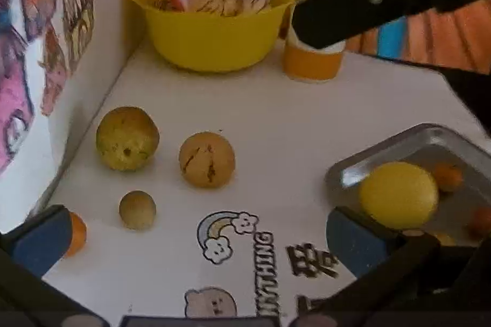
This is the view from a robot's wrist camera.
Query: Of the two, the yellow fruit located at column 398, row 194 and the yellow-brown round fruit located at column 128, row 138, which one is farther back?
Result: It's the yellow-brown round fruit.
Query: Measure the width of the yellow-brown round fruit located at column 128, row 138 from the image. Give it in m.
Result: Maybe 0.050 metres.
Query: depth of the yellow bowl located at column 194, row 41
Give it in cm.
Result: The yellow bowl located at column 194, row 41 sits about 44.2 centimetres away.
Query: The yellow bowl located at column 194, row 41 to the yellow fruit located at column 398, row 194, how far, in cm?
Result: Straight line: 27.2 centimetres.
